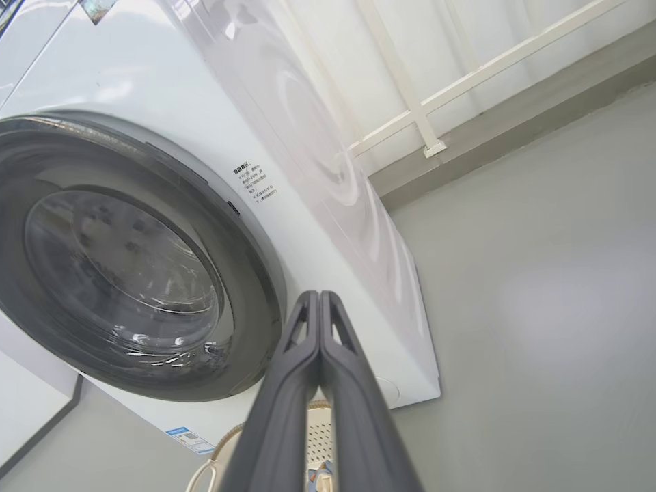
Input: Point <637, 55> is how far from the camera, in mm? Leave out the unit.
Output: 905
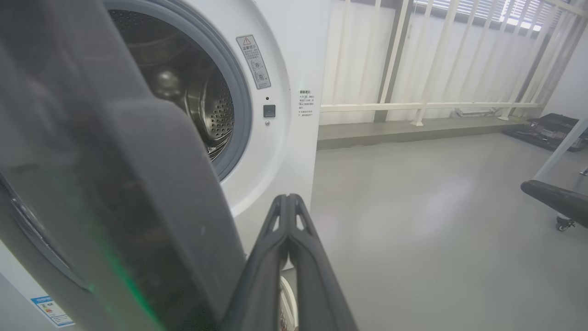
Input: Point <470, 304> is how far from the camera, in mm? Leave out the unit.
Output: 558
